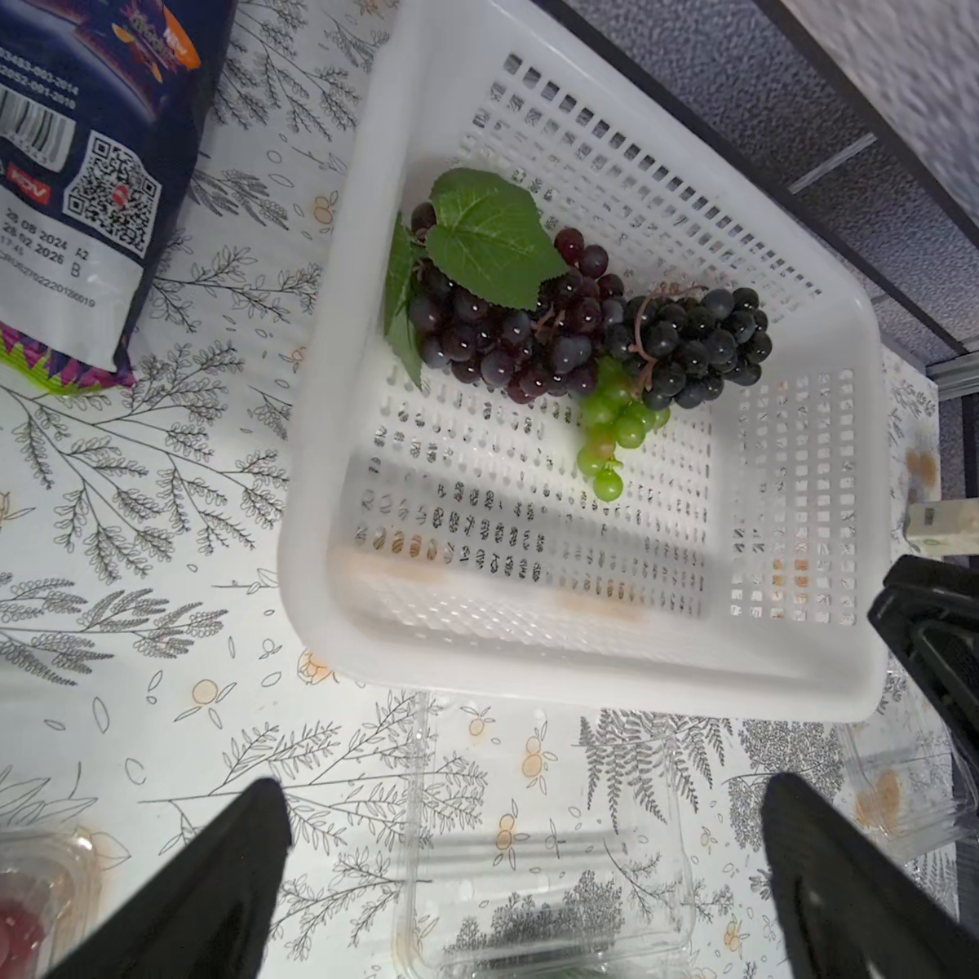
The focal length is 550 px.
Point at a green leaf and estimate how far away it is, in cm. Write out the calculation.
Pixel: (490, 246)
Endpoints: (431, 196), (551, 276)
Span in the image = √((551 − 431)² + (276 − 196)²) = 144 px
True span ≈ 6.7 cm
Depth = focal length × true span / span in the image = 550 × 6.7 / 144 = 25.6 cm
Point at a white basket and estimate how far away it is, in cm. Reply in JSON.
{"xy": [463, 576], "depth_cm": 29.8}
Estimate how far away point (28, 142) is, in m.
0.194
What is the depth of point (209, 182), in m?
0.256
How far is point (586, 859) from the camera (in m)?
0.323
